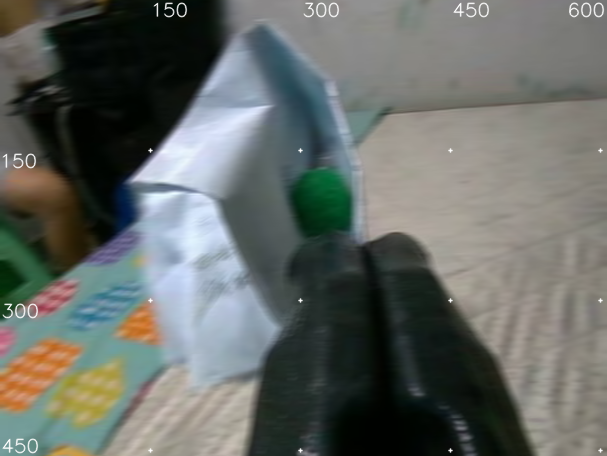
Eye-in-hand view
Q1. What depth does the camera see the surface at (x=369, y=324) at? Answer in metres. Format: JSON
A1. {"result_m": 0.066}

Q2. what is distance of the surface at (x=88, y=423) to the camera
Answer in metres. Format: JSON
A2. {"result_m": 0.655}

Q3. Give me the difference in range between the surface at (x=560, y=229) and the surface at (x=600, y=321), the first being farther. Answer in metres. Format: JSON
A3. {"result_m": 0.168}

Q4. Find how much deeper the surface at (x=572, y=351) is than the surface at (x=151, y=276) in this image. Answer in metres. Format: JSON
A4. {"result_m": 0.392}

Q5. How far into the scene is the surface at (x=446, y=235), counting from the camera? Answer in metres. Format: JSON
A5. {"result_m": 0.792}

